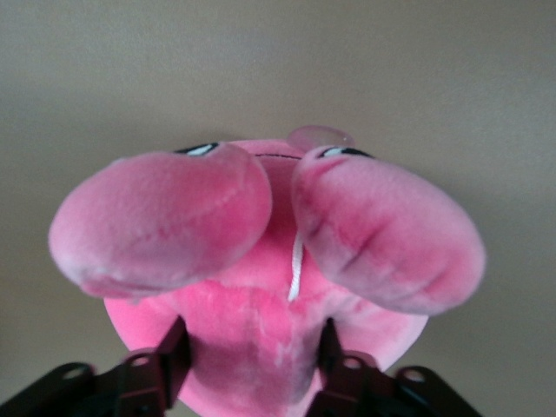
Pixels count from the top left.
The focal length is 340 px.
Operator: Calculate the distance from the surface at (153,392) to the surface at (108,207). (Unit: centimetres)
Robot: Around 5.6 centimetres.
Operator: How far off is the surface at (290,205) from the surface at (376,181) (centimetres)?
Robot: Roughly 5.2 centimetres in a straight line.
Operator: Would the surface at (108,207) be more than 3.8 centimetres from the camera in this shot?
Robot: yep
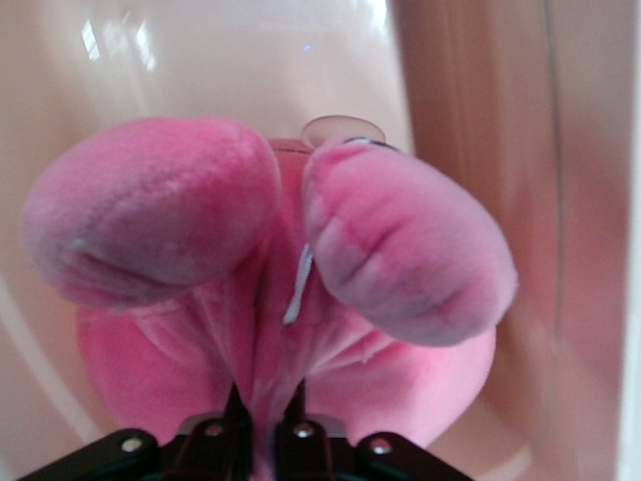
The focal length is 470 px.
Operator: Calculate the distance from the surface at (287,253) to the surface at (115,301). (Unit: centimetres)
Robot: Around 5.0 centimetres.
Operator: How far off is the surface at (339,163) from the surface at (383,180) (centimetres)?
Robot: Roughly 1.5 centimetres in a straight line.
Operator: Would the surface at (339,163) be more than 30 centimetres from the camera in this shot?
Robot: nope
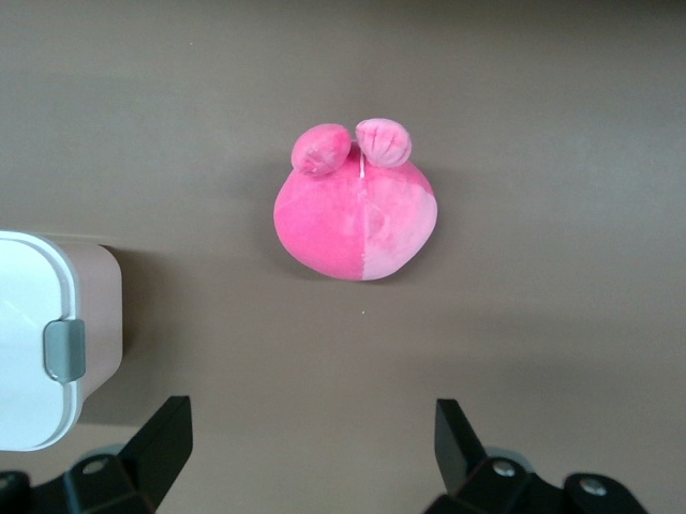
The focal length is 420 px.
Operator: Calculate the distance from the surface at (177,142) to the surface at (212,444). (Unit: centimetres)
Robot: Around 43.2 centimetres.
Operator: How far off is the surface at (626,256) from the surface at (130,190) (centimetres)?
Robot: Roughly 68.1 centimetres in a straight line.
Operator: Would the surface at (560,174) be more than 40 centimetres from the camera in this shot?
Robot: yep
